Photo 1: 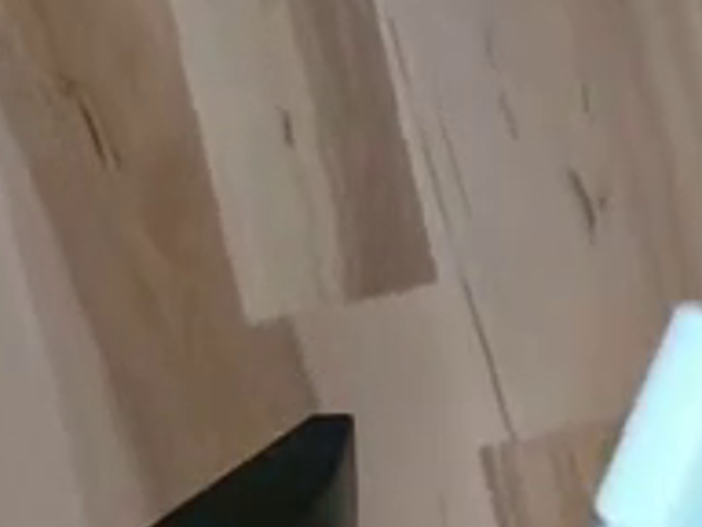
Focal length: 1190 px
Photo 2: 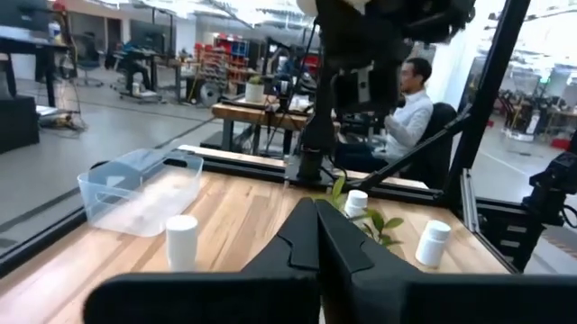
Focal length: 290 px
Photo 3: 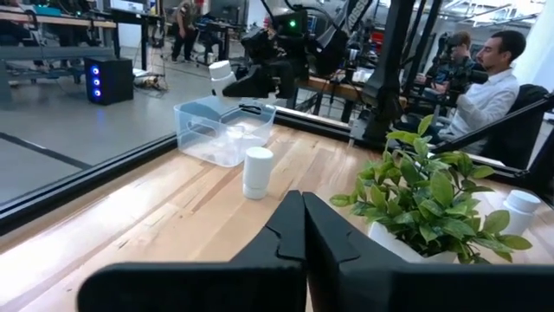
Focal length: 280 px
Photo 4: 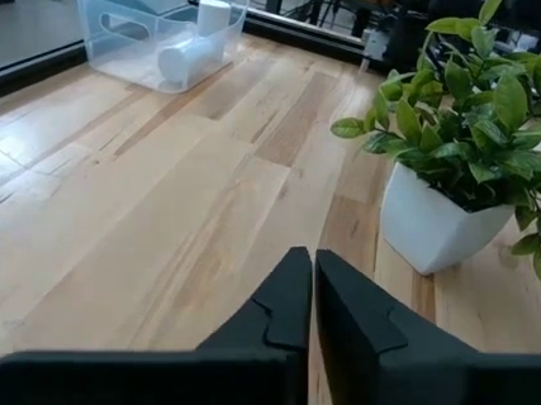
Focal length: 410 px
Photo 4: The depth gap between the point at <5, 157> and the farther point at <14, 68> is 8.8 cm.
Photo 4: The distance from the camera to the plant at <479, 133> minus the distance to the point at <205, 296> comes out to -4.5 cm.
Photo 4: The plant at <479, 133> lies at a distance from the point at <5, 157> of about 34.2 cm.
